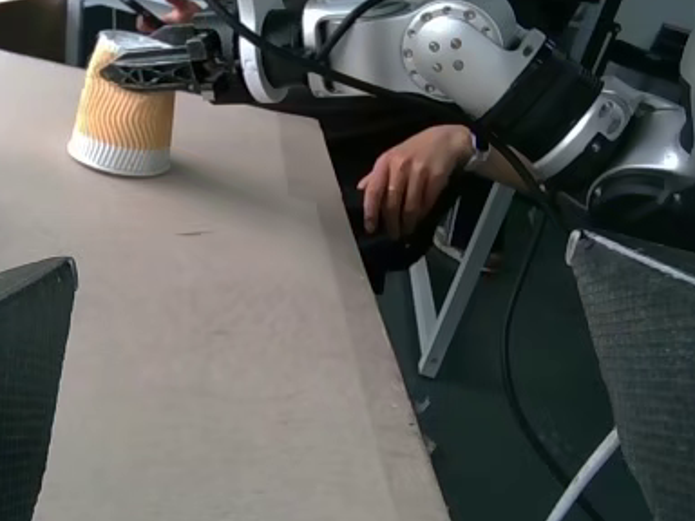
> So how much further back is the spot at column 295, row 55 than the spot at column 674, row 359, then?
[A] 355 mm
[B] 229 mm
A
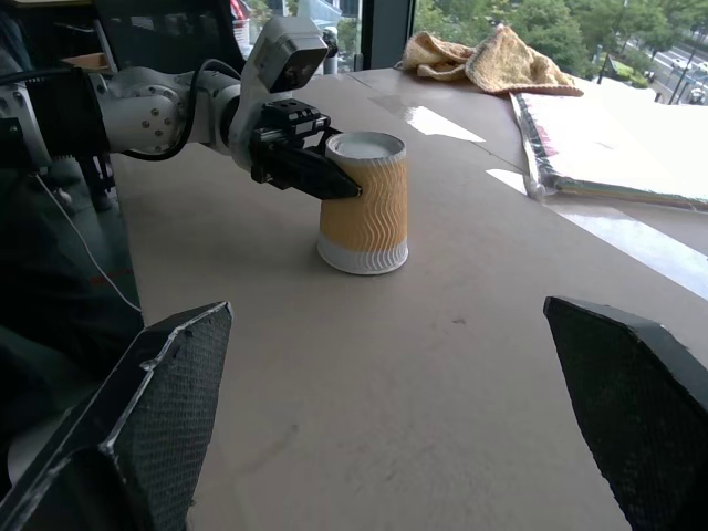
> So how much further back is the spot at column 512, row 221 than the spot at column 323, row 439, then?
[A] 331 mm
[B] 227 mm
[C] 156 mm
C
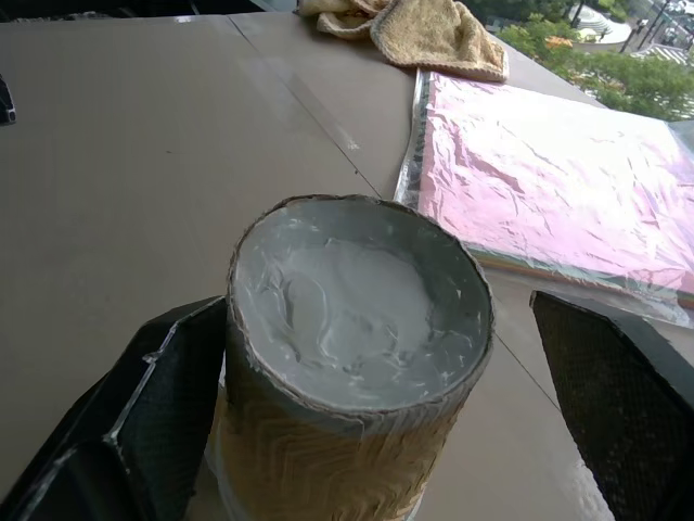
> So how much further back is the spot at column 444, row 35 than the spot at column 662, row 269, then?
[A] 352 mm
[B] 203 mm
B
